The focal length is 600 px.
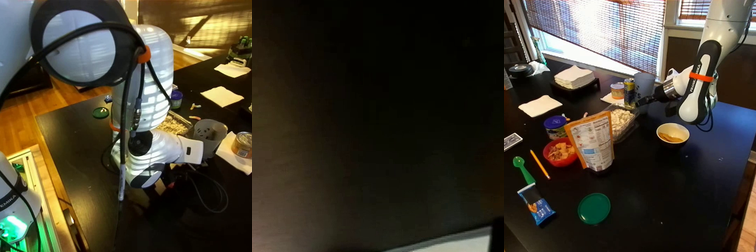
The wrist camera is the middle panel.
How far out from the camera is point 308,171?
7.41 inches

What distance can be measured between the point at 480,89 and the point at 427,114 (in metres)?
0.02

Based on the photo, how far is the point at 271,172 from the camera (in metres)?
0.19

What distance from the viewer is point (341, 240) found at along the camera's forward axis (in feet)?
0.87

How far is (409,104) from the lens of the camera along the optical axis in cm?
15.5

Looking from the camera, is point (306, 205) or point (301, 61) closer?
point (301, 61)

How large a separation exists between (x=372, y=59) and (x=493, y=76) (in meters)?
0.03

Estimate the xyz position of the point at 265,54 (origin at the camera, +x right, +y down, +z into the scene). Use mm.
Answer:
(-21, -14, 130)

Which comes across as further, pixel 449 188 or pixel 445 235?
pixel 445 235

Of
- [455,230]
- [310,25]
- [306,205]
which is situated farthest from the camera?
[455,230]

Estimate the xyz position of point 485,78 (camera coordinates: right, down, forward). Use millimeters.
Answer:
(26, -12, 145)

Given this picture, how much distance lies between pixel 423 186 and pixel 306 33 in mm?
103

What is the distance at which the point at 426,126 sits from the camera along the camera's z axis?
0.17 metres

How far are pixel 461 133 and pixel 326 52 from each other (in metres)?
0.06

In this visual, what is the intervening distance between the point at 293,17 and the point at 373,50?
1.9cm

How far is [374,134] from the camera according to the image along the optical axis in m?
0.17

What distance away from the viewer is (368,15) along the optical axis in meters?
0.12

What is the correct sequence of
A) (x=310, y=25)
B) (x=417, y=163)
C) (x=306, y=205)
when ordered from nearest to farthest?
(x=310, y=25)
(x=417, y=163)
(x=306, y=205)

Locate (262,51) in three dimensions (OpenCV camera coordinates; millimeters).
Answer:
(-21, -14, 129)

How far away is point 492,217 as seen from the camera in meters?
0.26

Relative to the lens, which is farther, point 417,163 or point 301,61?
point 417,163

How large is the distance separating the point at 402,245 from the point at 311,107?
0.493ft

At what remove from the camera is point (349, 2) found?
0.12 m
